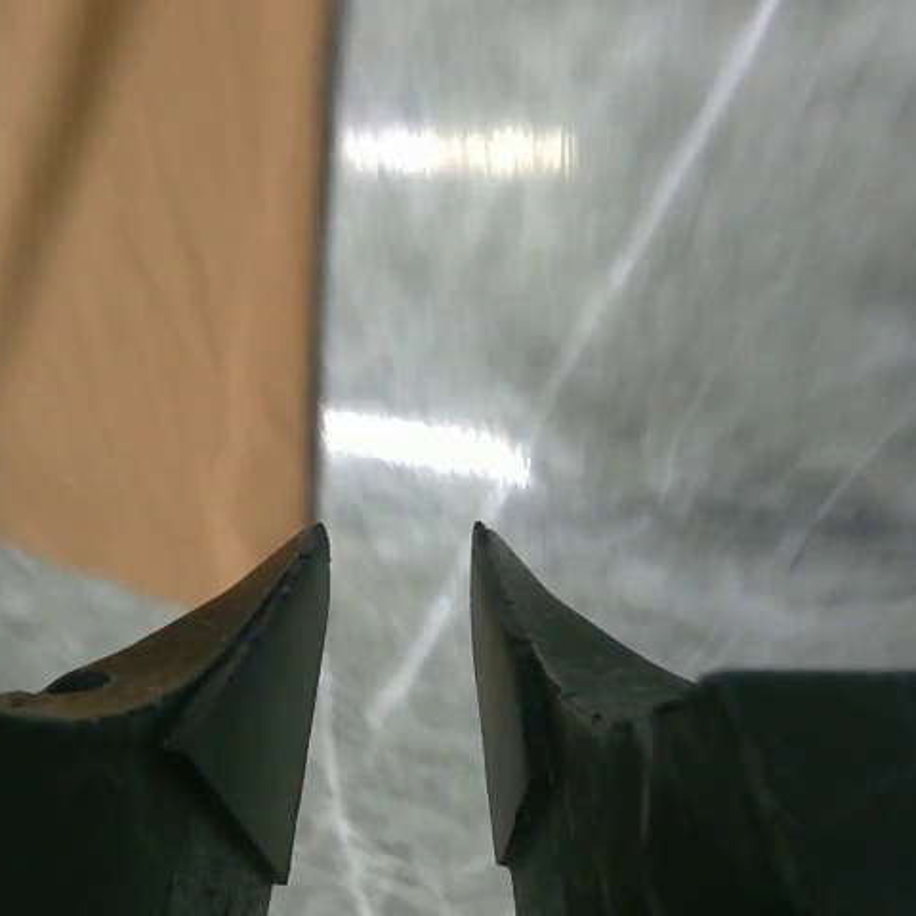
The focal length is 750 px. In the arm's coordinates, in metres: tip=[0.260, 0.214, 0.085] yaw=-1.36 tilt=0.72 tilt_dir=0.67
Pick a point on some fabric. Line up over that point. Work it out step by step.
Fabric: pixel (58, 195)
Where the gripper would land: (505, 457)
Gap right in the image ≈ -0.153 m
Gap up in the image ≈ 0.079 m
Image right, in the arm's axes = (cos(yaw), sin(yaw)) = (cos(-1.36), sin(-1.36)) = (0.209, -0.978)
Image up, in the arm's axes = (-sin(yaw), cos(yaw)) = (0.978, 0.209)
Move = gap right * image right + gap up * image up = -0.153 * (0.209, -0.978) + 0.079 * (0.978, 0.209) = (0.045, 0.166) m
Goal = tip + move = (0.260, 0.214) + (0.045, 0.166) = (0.305, 0.380) m
Length of the move = sqrt(0.045^2 + 0.166^2) = 0.172 m
Lined up before moving (within 0.02 m)? 0.172 >= 0.02, so no
